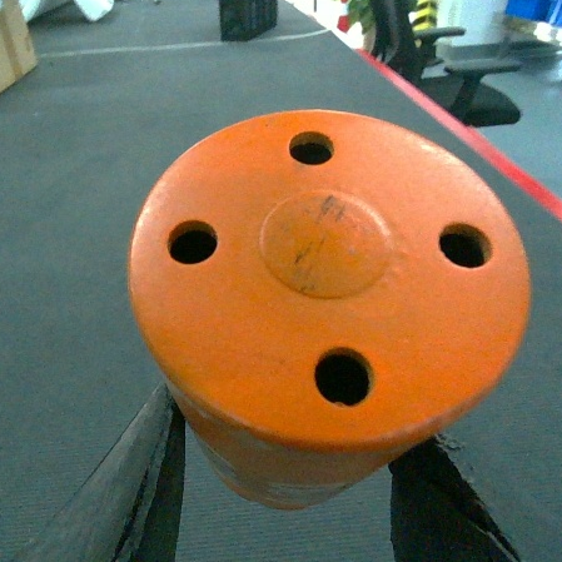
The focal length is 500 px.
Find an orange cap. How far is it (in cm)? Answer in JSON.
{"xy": [332, 286], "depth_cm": 6.2}
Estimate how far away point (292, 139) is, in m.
0.070
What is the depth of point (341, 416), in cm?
6.0
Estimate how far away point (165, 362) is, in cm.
6.4
